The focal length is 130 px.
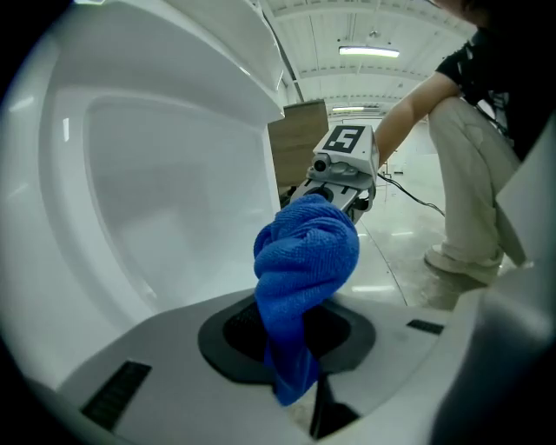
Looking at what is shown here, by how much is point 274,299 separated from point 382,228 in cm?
70.1

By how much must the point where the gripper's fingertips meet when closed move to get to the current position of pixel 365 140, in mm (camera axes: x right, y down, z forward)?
(102, -158, 25)

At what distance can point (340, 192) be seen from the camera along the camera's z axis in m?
0.165

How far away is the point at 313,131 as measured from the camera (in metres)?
0.704

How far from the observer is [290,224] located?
0.082 m

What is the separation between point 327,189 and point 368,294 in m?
0.294

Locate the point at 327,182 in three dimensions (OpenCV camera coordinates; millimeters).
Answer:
(72, -58, 184)

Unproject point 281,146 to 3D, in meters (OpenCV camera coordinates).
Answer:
(0.017, -0.505, 0.808)

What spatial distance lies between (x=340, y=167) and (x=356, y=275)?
32.4cm

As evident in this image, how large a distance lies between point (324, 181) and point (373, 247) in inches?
16.47

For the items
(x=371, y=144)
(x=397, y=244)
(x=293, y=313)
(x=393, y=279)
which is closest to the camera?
(x=293, y=313)

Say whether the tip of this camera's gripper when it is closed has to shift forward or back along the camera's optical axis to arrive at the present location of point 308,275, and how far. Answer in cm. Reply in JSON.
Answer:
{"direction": "back", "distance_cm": 4.4}

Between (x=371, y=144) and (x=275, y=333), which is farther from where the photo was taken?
(x=371, y=144)

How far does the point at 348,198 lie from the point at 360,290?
0.911 feet

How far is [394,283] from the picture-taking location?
0.269m

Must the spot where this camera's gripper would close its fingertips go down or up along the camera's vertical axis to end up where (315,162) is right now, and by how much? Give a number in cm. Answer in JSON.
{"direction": "up", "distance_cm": 14.0}

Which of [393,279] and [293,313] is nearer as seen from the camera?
[293,313]

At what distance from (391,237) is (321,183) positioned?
20.26 inches

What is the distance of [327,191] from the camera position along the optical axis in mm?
176

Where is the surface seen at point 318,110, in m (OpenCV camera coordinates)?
(0.234, -0.669, 0.634)

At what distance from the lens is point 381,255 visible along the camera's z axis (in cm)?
38.6

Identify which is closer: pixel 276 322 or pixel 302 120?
pixel 276 322

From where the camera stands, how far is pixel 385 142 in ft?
0.643

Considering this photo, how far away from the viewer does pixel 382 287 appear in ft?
0.899

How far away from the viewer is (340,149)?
157 mm

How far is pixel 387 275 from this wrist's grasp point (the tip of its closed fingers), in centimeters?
37.4

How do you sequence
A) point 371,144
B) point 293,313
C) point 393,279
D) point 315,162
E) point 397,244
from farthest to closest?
point 397,244
point 393,279
point 315,162
point 371,144
point 293,313
